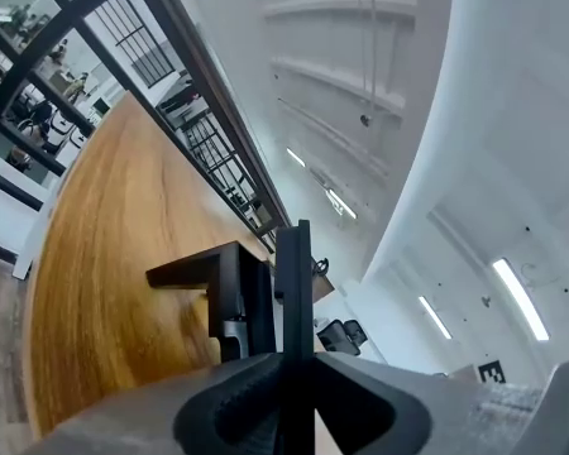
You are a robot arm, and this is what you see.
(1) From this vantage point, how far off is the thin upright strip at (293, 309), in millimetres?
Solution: About 100 millimetres.
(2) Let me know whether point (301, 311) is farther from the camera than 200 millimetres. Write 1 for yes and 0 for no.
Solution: 0
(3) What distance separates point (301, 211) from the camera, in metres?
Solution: Approximately 5.772 metres.
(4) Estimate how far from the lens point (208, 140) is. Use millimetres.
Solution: The depth is 4775 millimetres.
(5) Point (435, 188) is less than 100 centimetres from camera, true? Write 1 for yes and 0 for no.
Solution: 0
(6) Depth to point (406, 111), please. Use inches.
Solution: Looks like 47.3 inches.
